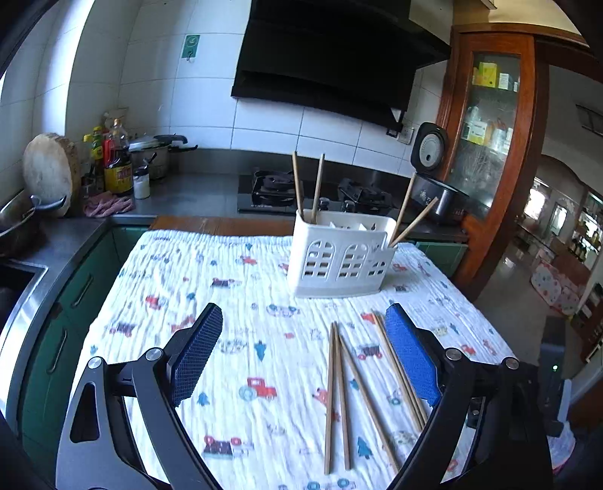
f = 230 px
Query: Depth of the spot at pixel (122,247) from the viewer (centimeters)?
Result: 61.2 centimeters
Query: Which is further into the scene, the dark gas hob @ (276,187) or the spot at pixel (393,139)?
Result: the spot at pixel (393,139)
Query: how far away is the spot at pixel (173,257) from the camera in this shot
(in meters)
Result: 0.435 meters
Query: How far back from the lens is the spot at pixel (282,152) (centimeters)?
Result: 112.4 centimeters
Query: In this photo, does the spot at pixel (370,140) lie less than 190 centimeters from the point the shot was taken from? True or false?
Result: true
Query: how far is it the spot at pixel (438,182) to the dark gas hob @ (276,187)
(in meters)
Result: 0.825 meters
